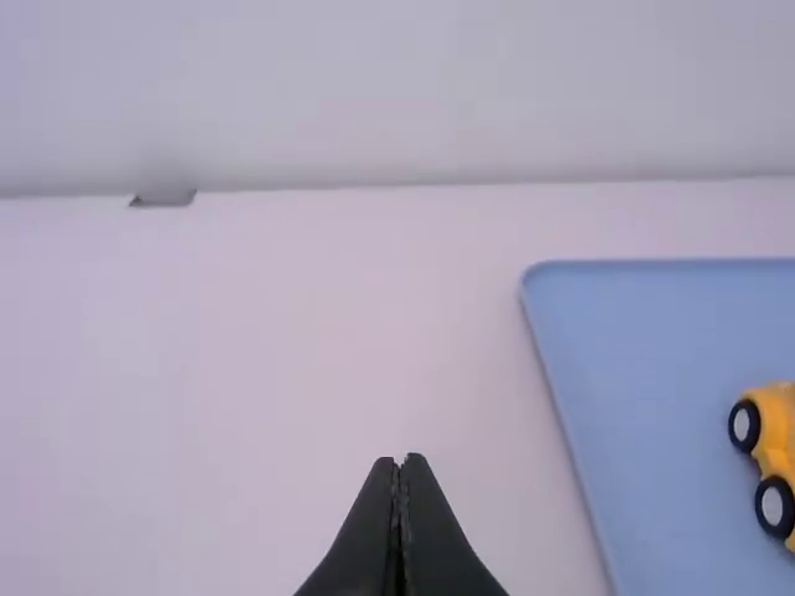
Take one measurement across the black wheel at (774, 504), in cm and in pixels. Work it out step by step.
Real size ~ 2.8 cm
Opposite edges: (774, 476), (774, 537)
Size in the image = 537 - 476 = 61 px
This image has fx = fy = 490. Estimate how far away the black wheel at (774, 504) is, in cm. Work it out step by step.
Depth = focal length * real size / size in the image = 490 * 2.8 / 61 = 22.5 cm
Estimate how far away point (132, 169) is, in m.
0.549
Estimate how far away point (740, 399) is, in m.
0.273
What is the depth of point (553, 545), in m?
0.239
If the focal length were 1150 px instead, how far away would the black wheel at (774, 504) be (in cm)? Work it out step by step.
Depth = focal length * real size / size in the image = 1150 * 2.8 / 61 = 52.8 cm
